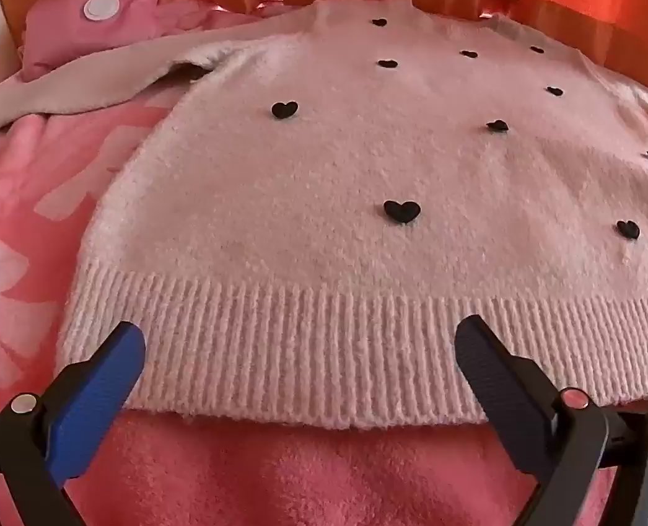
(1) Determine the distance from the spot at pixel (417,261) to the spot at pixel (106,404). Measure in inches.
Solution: Approximately 6 inches.
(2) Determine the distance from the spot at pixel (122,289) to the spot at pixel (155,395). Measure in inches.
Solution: Approximately 2 inches.
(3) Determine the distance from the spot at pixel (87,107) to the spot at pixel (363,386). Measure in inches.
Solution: Approximately 14 inches.
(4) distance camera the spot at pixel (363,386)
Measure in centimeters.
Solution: Approximately 14 centimeters.
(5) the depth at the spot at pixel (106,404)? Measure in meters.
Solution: Approximately 0.08 meters.
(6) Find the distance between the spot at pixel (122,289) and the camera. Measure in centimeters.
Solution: Approximately 17 centimeters.
